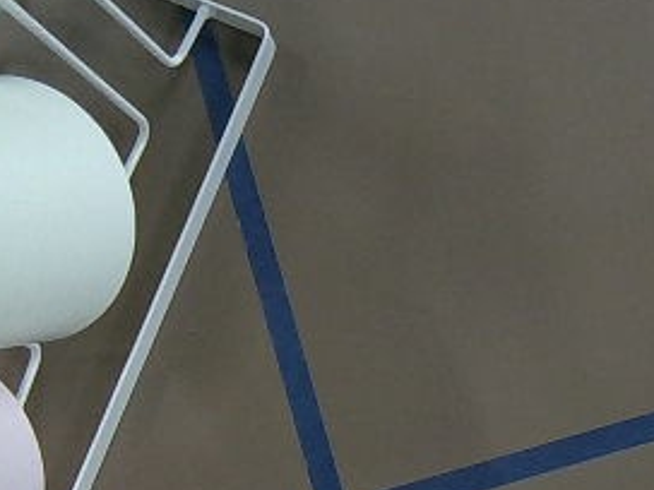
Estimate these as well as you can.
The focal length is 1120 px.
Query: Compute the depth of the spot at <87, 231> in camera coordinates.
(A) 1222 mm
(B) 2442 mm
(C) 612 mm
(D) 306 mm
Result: D
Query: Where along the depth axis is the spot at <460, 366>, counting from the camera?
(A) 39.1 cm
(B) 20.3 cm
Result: A
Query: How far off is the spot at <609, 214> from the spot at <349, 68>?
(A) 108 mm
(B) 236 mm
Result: A
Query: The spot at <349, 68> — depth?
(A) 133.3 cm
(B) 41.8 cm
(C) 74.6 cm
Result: B
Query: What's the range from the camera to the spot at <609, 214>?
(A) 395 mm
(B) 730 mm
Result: A
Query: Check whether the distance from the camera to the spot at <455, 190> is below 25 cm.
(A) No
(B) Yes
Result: A
